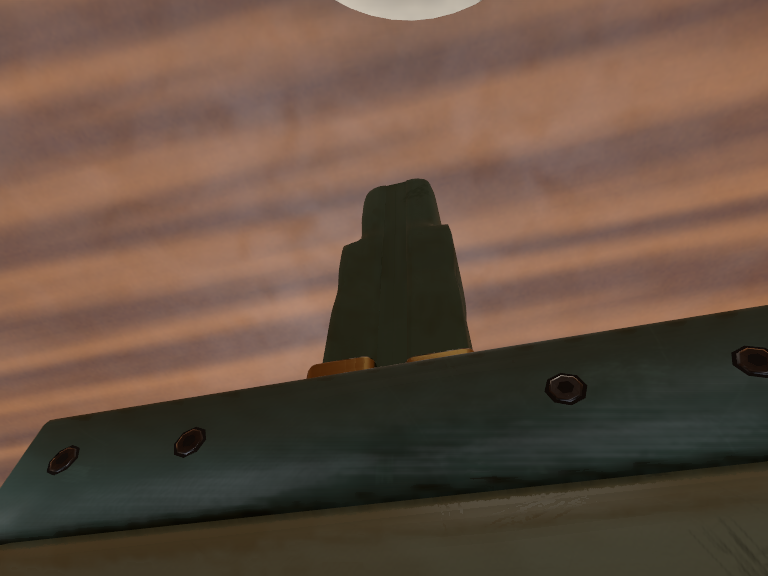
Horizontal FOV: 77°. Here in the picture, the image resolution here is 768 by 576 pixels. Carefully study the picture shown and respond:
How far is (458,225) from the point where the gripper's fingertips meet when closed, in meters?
0.140

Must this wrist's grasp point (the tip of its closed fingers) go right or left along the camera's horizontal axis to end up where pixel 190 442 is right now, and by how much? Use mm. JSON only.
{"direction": "left", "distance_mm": 33}

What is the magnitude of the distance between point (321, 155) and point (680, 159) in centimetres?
19.6

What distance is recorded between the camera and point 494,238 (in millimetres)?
289

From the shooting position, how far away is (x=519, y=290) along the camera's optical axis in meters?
0.308

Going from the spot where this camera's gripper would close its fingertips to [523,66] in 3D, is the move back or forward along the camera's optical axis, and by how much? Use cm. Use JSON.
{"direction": "forward", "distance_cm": 9.1}

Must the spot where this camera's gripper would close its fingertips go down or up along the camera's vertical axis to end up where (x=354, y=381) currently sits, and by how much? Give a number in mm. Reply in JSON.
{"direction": "down", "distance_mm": 37}

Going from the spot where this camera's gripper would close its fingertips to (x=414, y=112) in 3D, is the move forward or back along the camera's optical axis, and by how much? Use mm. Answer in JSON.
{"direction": "forward", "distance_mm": 102}

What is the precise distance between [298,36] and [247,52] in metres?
0.027

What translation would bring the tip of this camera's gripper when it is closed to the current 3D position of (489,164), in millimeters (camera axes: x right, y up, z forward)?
(52, 44, 116)

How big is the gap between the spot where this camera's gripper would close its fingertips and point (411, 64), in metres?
0.125

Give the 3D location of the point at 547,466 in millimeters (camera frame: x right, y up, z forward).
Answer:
(17, -19, 51)

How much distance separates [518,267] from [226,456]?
0.852 feet

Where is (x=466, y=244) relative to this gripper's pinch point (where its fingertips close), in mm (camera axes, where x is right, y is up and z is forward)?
(43, 2, 140)

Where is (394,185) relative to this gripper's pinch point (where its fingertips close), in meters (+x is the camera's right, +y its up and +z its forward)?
(-0.003, 0.006, -0.007)

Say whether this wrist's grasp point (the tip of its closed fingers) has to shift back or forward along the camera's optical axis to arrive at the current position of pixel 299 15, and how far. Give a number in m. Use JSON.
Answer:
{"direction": "forward", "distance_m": 0.079}

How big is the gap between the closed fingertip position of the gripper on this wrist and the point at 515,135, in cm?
13.8

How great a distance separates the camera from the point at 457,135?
25.8 centimetres

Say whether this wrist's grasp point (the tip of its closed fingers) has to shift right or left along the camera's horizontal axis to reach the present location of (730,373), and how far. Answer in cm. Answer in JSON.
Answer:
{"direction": "right", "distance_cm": 3.2}

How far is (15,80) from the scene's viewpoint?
244 mm
